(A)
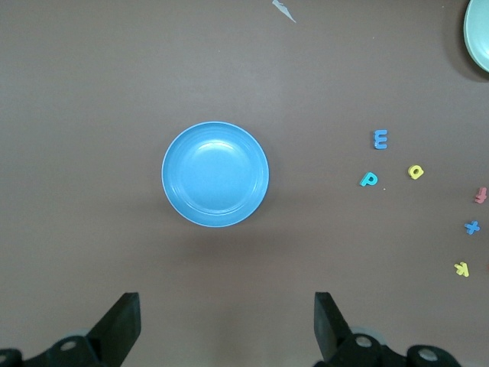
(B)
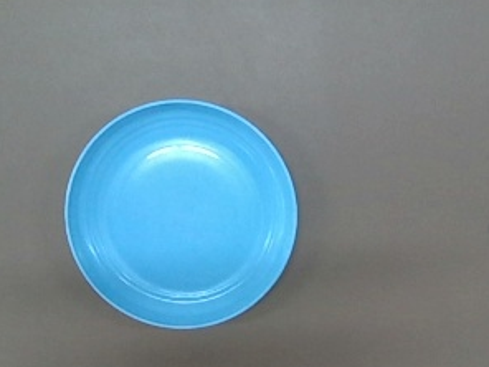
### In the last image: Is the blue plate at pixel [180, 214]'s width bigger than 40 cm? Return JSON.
{"estimate": false}

